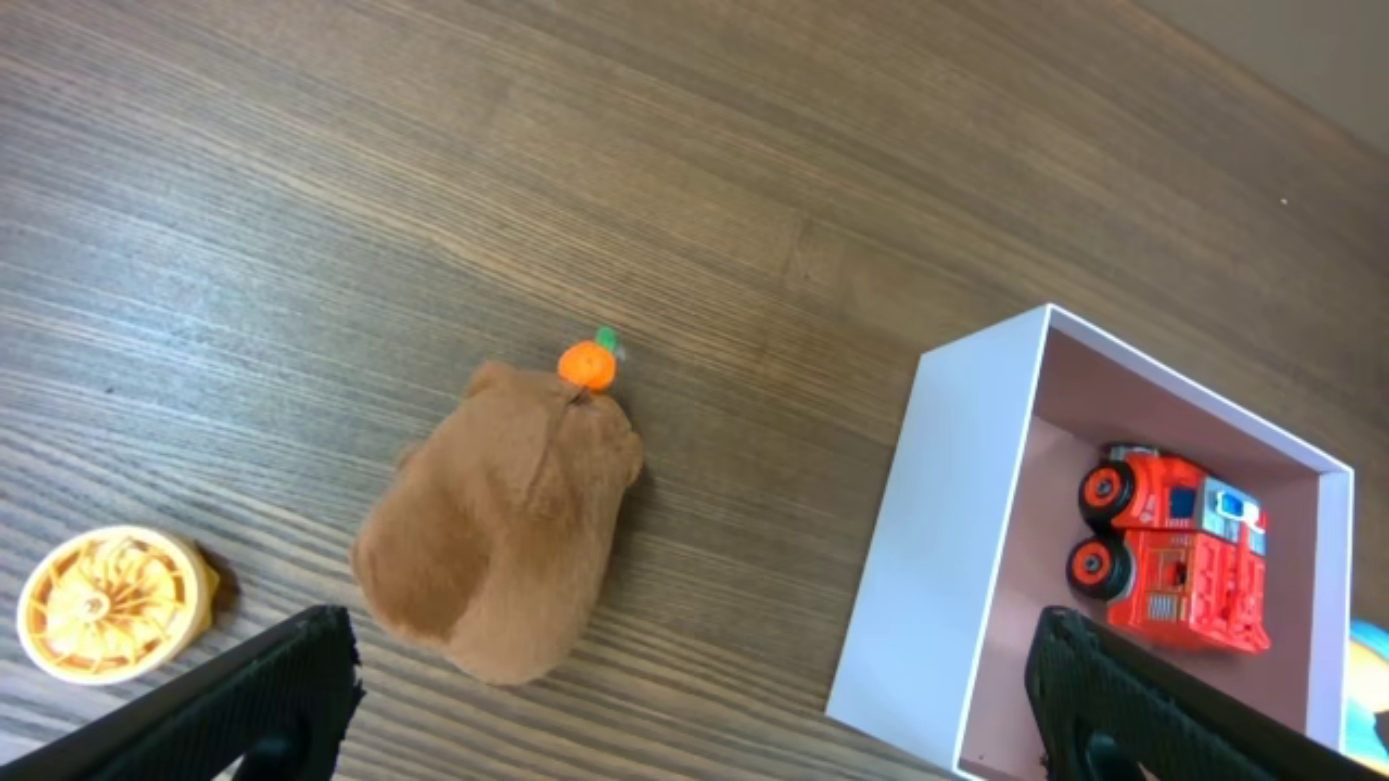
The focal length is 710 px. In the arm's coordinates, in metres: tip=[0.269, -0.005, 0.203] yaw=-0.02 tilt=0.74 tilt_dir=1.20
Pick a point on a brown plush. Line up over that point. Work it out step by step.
Brown plush: at (485, 541)
Where the gripper would land: (558, 591)
Offset right in the image ≈ -0.024 m
Offset up in the image ≈ 0.016 m
Image right, in the arm's axes = (cos(yaw), sin(yaw)) = (cos(-0.02), sin(-0.02)) = (1.000, -0.020)
Image up, in the arm's axes = (-sin(yaw), cos(yaw)) = (0.020, 1.000)
Move = offset right × image right + offset up × image up = -0.024 × (1.000, -0.020) + 0.016 × (0.020, 1.000) = (-0.024, 0.016) m
New position = tip + move = (0.269, -0.005) + (-0.024, 0.016) = (0.245, 0.011) m
Distance to move = √((-0.024)² + 0.016²) = 0.029 m
Lined up to begin with (within 0.02 m)? 0.029 ≥ 0.02, so no
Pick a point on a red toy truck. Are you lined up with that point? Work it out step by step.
Red toy truck: at (1168, 562)
Where the gripper would land: (558, 591)
Offset right in the image ≈ 0.293 m
Offset up in the image ≈ 0.011 m
Image right, in the arm's axes = (cos(yaw), sin(yaw)) = (cos(-0.02), sin(-0.02)) = (1.000, -0.020)
Image up, in the arm's axes = (-sin(yaw), cos(yaw)) = (0.020, 1.000)
Move = offset right × image right + offset up × image up = 0.293 × (1.000, -0.020) + 0.011 × (0.020, 1.000) = (0.293, 0.005) m
New position = tip + move = (0.269, -0.005) + (0.293, 0.005) = (0.562, 0.000) m
Distance to move = √(0.293² + 0.005²) = 0.293 m
Lined up (within 0.02 m)? 0.293 ≥ 0.02, so no
